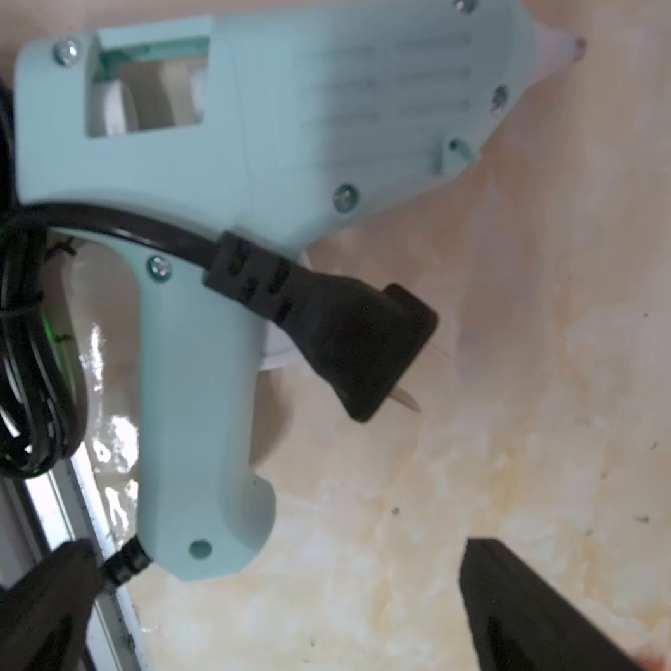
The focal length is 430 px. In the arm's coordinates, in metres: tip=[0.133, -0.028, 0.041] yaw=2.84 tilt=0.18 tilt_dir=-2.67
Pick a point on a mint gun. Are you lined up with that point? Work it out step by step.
Mint gun: pixel (256, 109)
Spot straight below the gripper: (270, 525)
Error right in the picture ≈ -0.002 m
Error up in the picture ≈ 0.087 m
Picture right, in the arm's axes = (cos(yaw), sin(yaw)) = (cos(2.84), sin(2.84)) = (-0.955, 0.297)
Picture up, in the arm's axes = (-sin(yaw), cos(yaw)) = (-0.297, -0.955)
Move = error right × picture right + error up × picture up = -0.002 × (-0.955, 0.297) + 0.087 × (-0.297, -0.955) = (-0.024, -0.084) m
Target = tip + move = (0.133, -0.028) + (-0.024, -0.084) = (0.109, -0.112) m
Distance to move = √((-0.024)² + (-0.084)²) = 0.087 m
Lined up (within 0.02 m)? 0.087 ≥ 0.02, so no
